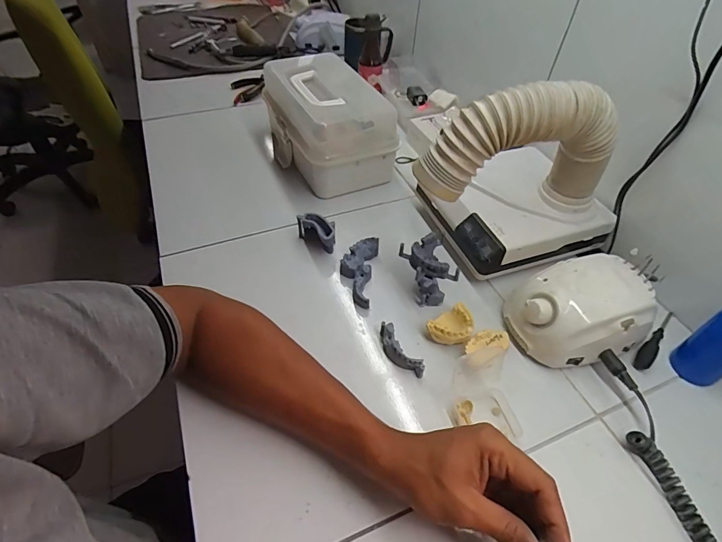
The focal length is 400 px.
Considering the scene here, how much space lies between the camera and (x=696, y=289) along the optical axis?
0.52m

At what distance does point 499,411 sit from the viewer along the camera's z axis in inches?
16.45

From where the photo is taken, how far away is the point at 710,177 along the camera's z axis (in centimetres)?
46.6

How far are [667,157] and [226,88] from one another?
2.559 feet

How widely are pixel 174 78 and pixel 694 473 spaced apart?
3.329ft

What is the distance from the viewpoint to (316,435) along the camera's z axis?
36.4 centimetres

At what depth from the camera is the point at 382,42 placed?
0.90m

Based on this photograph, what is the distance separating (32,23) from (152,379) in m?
0.77

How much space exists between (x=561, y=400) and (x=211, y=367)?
14.46 inches

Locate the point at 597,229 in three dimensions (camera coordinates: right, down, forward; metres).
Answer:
(0.312, -0.054, 0.530)

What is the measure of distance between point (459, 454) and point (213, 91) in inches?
32.61

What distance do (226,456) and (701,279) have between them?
1.990ft

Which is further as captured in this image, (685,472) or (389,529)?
(685,472)

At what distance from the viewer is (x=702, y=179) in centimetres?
47.1

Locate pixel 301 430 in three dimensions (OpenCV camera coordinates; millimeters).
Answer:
(-55, 147, 370)

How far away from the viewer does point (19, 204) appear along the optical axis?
1.44 metres

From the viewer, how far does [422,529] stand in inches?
13.67

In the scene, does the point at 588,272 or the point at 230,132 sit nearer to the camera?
the point at 588,272

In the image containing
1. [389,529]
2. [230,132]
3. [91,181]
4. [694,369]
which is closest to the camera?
[389,529]

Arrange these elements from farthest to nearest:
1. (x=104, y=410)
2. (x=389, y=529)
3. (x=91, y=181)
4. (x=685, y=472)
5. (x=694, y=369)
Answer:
1. (x=91, y=181)
2. (x=694, y=369)
3. (x=685, y=472)
4. (x=389, y=529)
5. (x=104, y=410)

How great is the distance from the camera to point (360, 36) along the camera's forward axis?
0.86 metres

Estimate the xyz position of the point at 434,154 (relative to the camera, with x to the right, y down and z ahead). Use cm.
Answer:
(7.9, -12.5, 43.0)
